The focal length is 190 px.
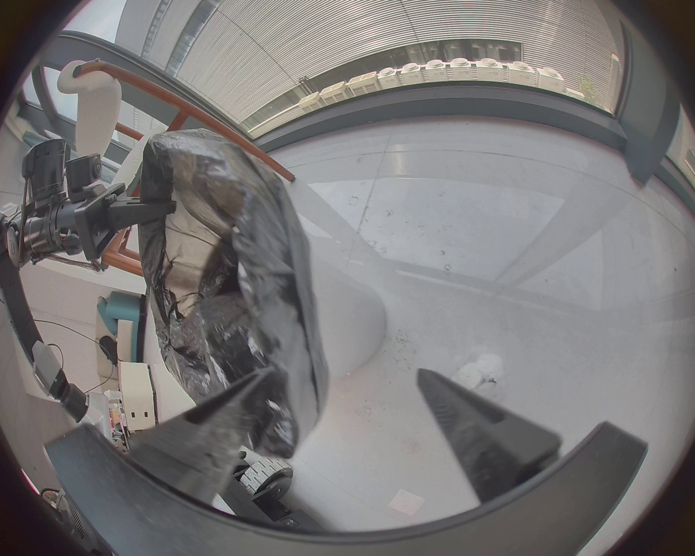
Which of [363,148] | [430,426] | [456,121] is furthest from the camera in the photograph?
[363,148]

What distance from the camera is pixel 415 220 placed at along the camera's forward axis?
0.340m

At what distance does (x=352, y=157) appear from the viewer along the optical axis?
0.462 meters

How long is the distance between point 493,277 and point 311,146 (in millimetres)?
668

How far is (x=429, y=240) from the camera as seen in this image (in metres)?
0.318

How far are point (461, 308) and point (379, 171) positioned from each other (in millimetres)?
347

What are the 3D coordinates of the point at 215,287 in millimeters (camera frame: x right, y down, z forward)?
(-192, 13, 241)

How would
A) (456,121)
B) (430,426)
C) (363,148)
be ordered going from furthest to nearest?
1. (363,148)
2. (456,121)
3. (430,426)

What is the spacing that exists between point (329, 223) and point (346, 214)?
0.155ft

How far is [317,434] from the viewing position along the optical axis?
0.333 meters

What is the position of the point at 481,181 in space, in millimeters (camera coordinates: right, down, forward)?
(255, -184, 286)

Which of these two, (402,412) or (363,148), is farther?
(363,148)

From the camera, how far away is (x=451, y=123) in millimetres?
337

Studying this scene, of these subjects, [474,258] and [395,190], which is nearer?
[474,258]

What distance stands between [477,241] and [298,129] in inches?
27.41

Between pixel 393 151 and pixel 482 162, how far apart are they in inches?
8.19

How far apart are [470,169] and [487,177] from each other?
0.037 meters

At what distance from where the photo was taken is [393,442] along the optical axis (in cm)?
26.2

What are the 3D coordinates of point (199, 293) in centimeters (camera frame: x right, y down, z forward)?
(-21.0, 2.1, 22.6)

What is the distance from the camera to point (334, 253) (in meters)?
0.417

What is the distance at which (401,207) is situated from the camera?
0.360 meters

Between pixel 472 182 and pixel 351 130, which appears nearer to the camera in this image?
pixel 472 182

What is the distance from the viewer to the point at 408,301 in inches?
12.38
